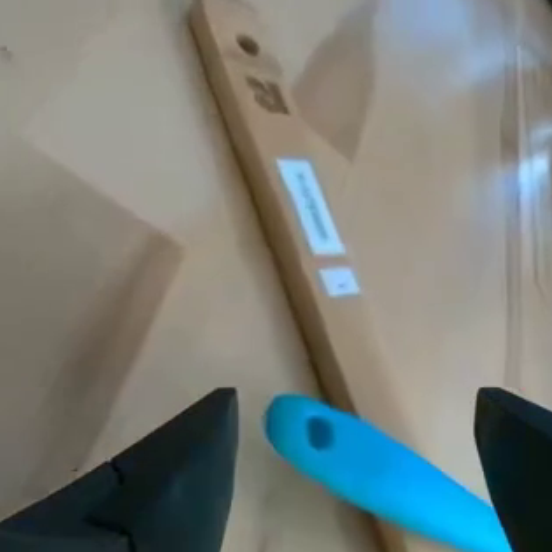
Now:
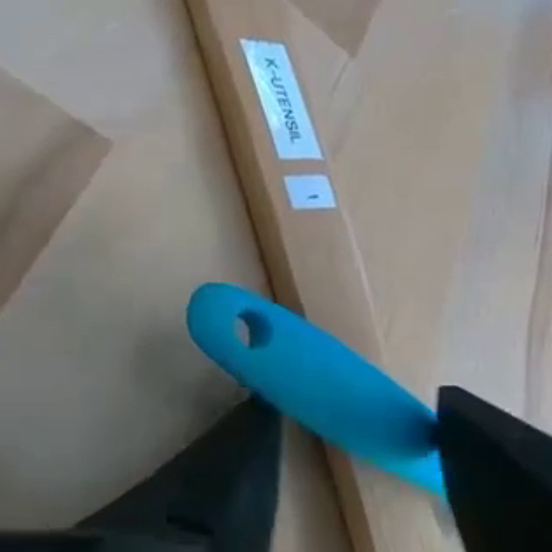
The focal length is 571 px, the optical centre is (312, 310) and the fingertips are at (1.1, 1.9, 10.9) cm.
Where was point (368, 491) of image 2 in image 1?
out of view
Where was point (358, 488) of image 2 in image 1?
out of view
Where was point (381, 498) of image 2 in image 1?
out of view
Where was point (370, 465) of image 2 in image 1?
[414, 533]
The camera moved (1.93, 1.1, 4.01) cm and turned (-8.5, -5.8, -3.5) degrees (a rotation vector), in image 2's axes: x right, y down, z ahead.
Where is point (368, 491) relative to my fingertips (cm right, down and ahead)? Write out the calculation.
Match in image 1: out of view, so can't triangulate
Depth ≈ 9.3 cm
Right of the camera = (x − centre x) × depth ÷ focal length = (368 − 312) × 9.3 ÷ 571 = 0.9 cm
Down from the camera = (y − centre y) × depth ÷ focal length = (491 − 310) × 9.3 ÷ 571 = 2.9 cm
Offset = (right, down, depth) − fingertips = (0.9, 2.9, 9.3) − (1.1, 1.9, 10.9) = (-0.2, 1.0, -1.6) cm
Is that point where the fingertips would close? yes
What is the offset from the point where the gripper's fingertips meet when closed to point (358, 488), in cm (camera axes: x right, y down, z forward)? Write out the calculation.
Match in image 1: out of view, so can't triangulate
Depth ≈ 9.2 cm
Right of the camera = (x − centre x) × depth ÷ focal length = (358 − 312) × 9.2 ÷ 571 = 0.7 cm
Down from the camera = (y − centre y) × depth ÷ focal length = (488 − 310) × 9.2 ÷ 571 = 2.9 cm
Offset = (right, down, depth) − fingertips = (0.7, 2.9, 9.2) − (1.1, 1.9, 10.9) = (-0.4, 1.0, -1.7) cm
Is that point where the fingertips would close? yes
